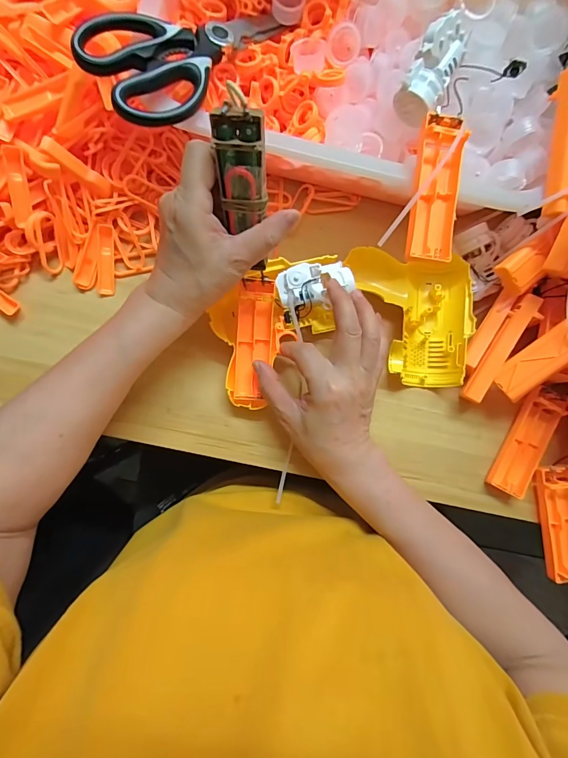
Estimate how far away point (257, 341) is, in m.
0.336
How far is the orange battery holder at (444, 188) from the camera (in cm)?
29.1
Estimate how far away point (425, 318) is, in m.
0.352
